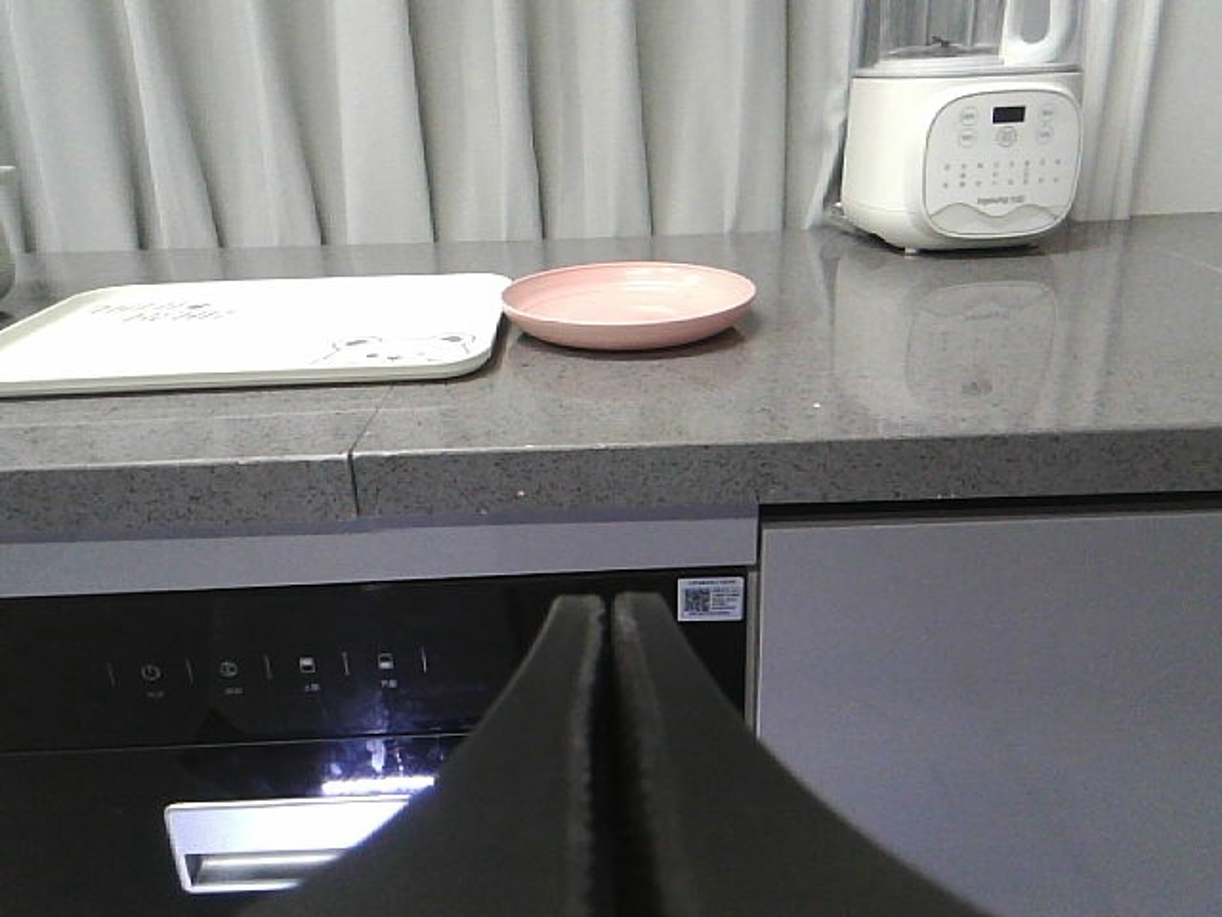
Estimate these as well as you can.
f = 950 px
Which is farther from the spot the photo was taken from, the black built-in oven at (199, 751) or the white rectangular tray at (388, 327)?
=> white rectangular tray
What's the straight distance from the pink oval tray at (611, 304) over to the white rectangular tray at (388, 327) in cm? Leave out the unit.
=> 17.8
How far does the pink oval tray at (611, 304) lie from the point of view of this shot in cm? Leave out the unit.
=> 77.0
